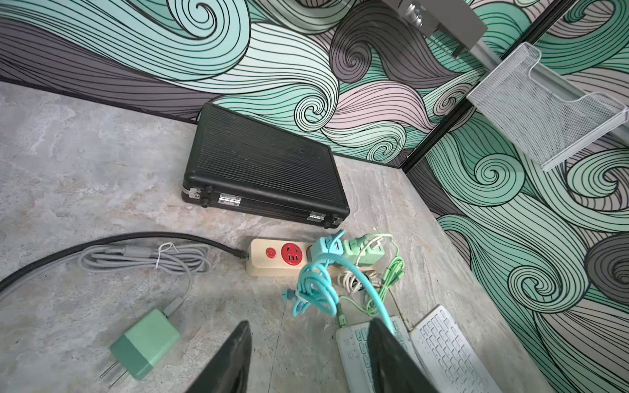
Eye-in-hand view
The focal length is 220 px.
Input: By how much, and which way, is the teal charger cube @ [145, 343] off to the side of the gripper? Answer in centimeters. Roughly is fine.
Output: 16 centimetres left to line up with the teal charger cube @ [145, 343].
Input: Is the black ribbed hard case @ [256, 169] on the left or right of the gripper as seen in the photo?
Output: That's left.
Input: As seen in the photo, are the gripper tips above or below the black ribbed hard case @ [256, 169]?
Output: In the photo, the gripper tips are below the black ribbed hard case @ [256, 169].
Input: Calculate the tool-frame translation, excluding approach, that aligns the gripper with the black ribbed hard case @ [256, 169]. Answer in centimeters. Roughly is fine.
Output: In the tool frame, pointing the fingers straight at the black ribbed hard case @ [256, 169] calls for a shift of 9 centimetres left and 4 centimetres down.
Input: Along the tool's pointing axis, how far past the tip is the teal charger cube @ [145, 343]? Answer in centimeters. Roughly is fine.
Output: Roughly 7 centimetres.
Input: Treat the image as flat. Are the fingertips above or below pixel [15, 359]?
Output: The fingertips appear above pixel [15, 359] in the image.
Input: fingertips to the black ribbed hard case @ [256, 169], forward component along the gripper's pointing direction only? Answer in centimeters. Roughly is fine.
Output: Close to 30 centimetres.
